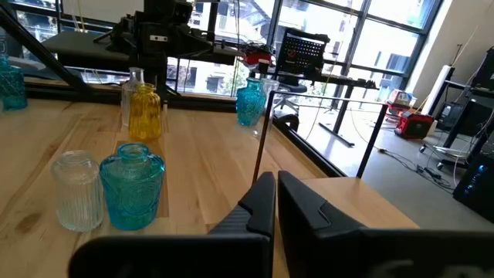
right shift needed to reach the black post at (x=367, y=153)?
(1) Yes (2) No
(1) Yes
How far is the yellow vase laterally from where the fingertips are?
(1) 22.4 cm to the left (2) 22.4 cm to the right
(1) 22.4 cm to the left
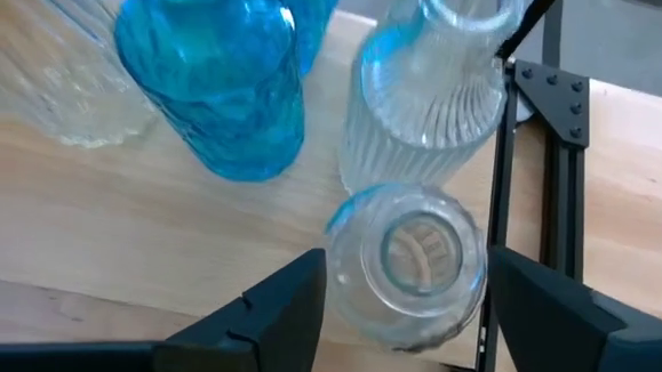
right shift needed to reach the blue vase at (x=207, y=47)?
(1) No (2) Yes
(1) No
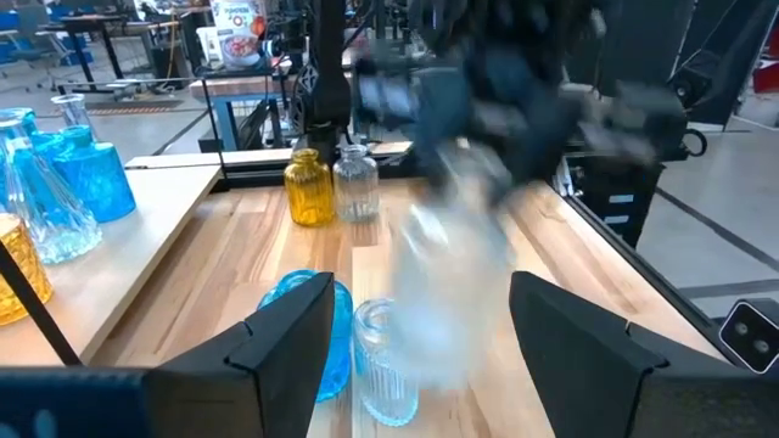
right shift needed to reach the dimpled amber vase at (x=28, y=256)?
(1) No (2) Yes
(1) No
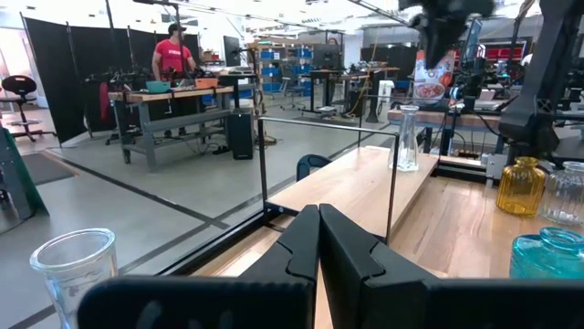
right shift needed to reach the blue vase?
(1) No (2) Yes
(2) Yes
